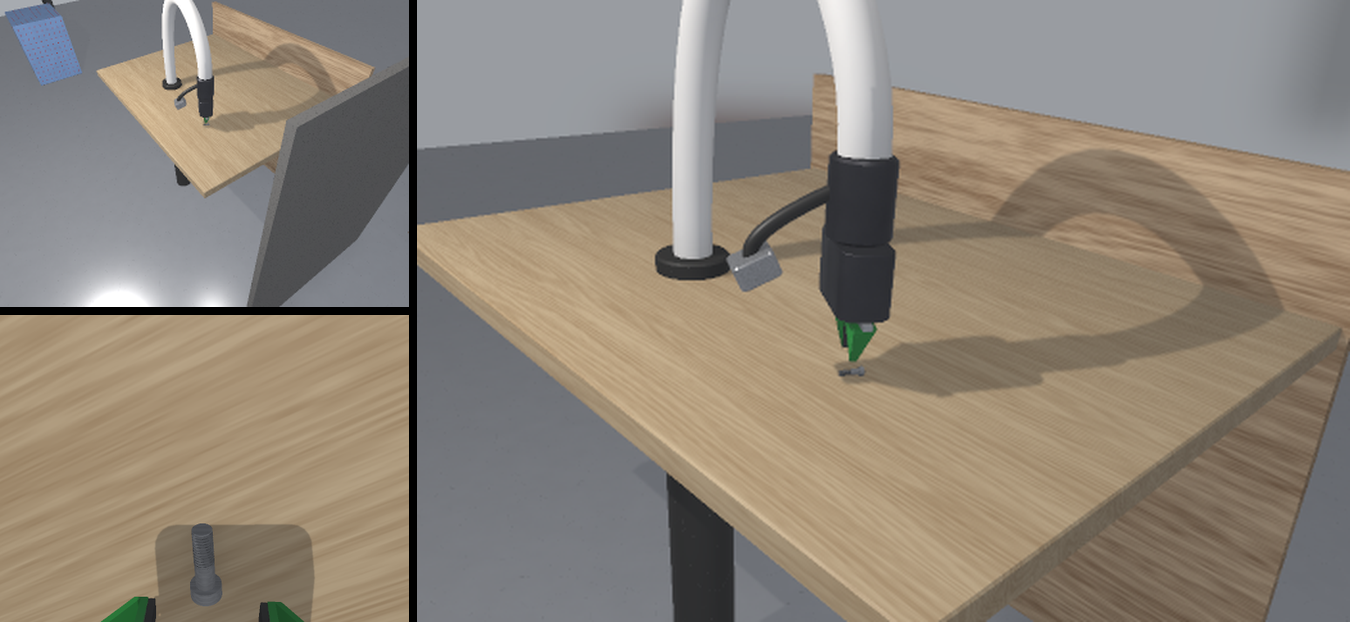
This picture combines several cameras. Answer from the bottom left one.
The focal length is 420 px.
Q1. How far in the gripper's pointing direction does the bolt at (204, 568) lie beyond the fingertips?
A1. About 0.6 inches.

